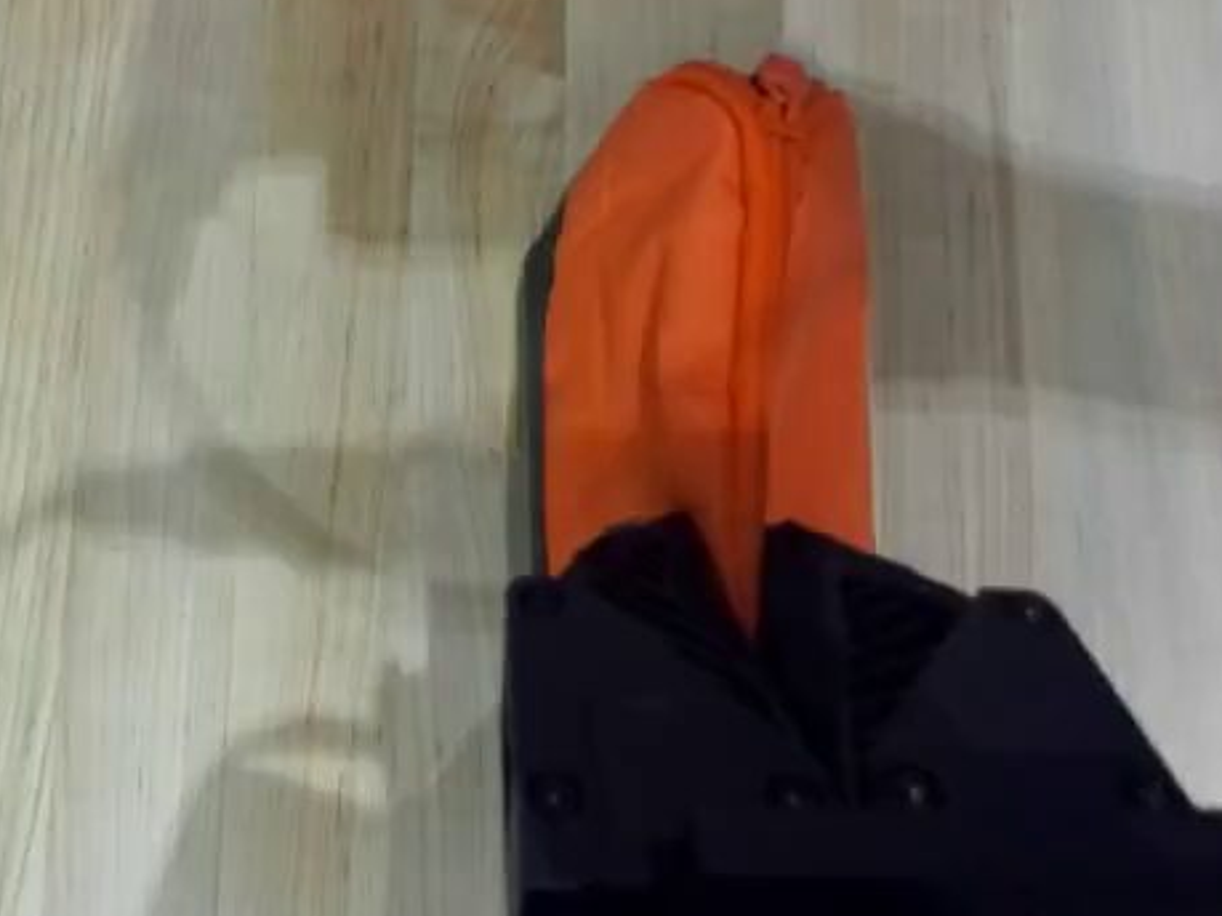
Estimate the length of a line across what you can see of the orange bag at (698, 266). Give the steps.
Physical span ≈ 9.9 cm
Endpoints: (693, 64), (707, 541)
Span in the image = √((707 - 693)² + (541 - 64)²) = 477 px
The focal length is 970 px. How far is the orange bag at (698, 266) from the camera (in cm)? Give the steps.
Depth = focal length · physical span / span in the image = 970 · 9.9 / 477 = 20.1 cm
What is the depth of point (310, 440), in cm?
27.5
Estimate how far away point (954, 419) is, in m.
0.283
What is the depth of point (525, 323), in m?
0.283
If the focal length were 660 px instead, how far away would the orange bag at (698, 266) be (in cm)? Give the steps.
Depth = focal length · physical span / span in the image = 660 · 9.9 / 477 = 13.7 cm
